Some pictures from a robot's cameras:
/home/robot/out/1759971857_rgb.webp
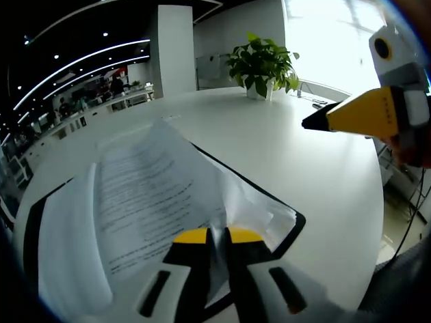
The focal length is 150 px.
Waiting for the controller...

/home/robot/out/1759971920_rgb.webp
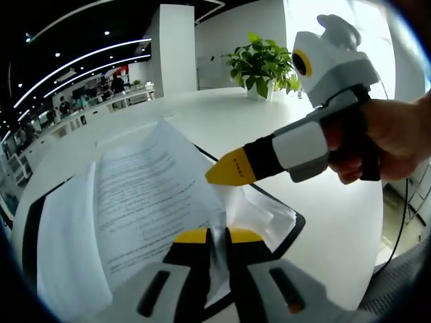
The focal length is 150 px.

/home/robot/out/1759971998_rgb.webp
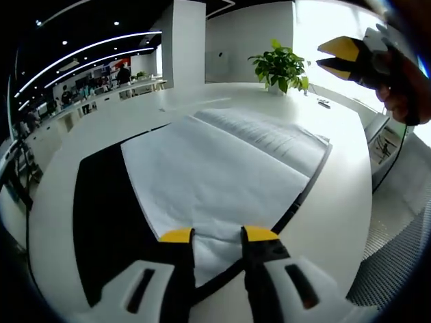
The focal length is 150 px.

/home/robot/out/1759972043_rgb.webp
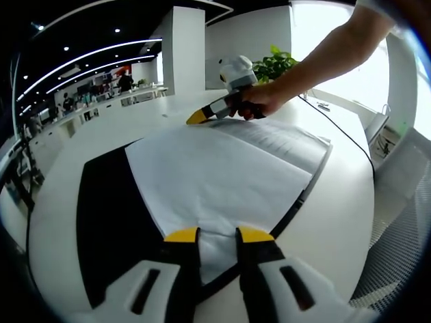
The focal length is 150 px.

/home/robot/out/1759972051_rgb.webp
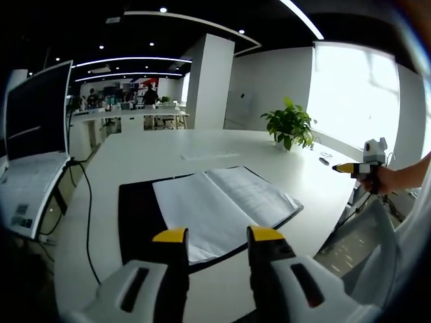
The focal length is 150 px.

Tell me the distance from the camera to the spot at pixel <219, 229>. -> About 28.8 cm from the camera.
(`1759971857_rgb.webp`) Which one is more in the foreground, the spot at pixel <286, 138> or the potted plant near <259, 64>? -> Should be the spot at pixel <286, 138>.
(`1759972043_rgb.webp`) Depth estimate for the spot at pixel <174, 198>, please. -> Roughly 15.7 cm.
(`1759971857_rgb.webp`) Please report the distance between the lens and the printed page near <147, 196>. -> Close to 15.1 cm.
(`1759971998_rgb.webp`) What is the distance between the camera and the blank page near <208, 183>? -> Roughly 17.2 cm from the viewpoint.
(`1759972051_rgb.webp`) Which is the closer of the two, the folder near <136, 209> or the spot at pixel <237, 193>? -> The folder near <136, 209> is the nearer one.
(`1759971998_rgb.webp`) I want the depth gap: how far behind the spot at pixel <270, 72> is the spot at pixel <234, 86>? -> Just about 25.7 cm.
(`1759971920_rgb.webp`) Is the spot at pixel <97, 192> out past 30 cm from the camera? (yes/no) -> No.
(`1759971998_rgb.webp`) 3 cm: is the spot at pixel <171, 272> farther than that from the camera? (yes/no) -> Yes.
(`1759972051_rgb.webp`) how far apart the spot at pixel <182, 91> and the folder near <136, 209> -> About 654.5 cm.
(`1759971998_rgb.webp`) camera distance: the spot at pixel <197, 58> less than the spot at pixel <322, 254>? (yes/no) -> No.
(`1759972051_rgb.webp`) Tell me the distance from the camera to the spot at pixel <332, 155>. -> Around 112.8 cm.
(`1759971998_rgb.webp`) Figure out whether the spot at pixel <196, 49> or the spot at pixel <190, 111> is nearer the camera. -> The spot at pixel <190, 111> sits closer.
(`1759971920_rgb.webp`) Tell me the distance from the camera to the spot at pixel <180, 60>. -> The depth is 218.6 cm.
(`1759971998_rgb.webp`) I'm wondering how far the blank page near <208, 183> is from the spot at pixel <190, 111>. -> Approximately 31.1 cm.
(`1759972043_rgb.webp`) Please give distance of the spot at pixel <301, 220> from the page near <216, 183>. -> It comes to 10.9 cm.
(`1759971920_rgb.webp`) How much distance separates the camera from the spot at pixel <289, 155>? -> I'd estimate 7.7 cm.
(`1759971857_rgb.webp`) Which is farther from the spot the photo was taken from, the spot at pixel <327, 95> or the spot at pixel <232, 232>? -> That's the spot at pixel <327, 95>.
